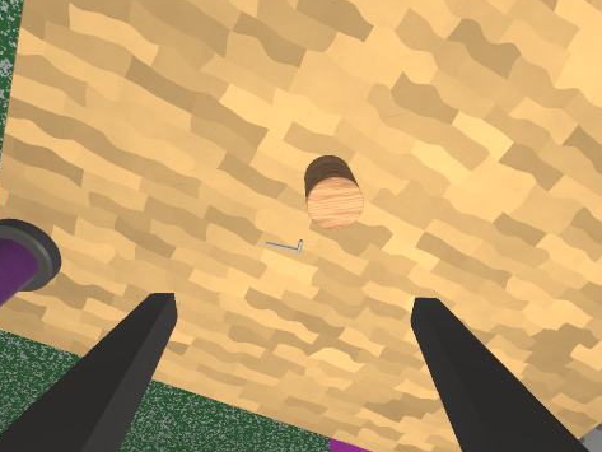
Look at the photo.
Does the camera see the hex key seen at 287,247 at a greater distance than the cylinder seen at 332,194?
Yes
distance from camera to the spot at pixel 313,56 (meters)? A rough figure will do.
0.33 meters
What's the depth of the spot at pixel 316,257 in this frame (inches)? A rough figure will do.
17 inches
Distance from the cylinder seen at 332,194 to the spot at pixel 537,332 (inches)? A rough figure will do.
15 inches
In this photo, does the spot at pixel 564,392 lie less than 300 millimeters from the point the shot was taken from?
No
